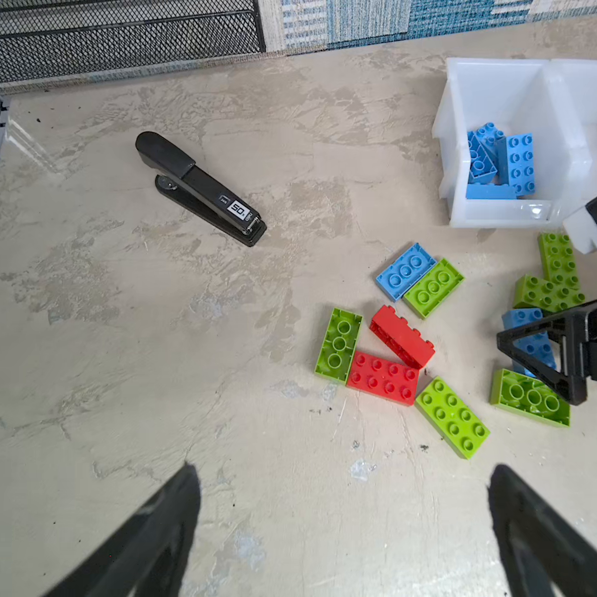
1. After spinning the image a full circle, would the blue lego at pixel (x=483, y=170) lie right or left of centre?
Right
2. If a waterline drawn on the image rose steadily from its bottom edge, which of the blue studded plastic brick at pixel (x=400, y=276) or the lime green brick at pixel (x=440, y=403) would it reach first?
The lime green brick
